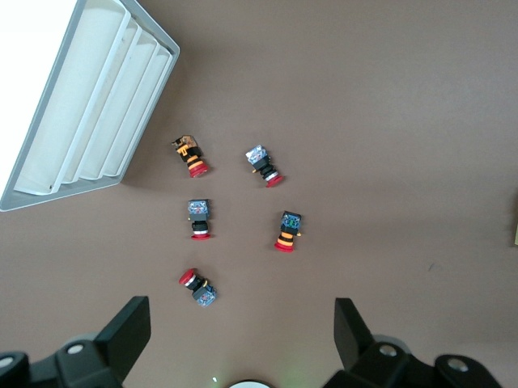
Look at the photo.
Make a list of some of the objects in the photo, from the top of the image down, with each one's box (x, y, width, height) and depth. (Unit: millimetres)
1. white plastic tray: [15, 0, 115, 195]; 389 mm
2. white plastic tray: [63, 19, 75, 164]; 418 mm
3. white plastic tray: [80, 30, 78, 149]; 491 mm
4. white plastic tray: [103, 44, 69, 132]; 558 mm
5. small toy figurine: [172, 135, 37, 43]; 579 mm
6. small toy figurine: [245, 145, 38, 43]; 584 mm
7. small toy figurine: [188, 199, 22, 41]; 605 mm
8. small toy figurine: [274, 211, 28, 42]; 600 mm
9. small toy figurine: [179, 268, 38, 39]; 637 mm

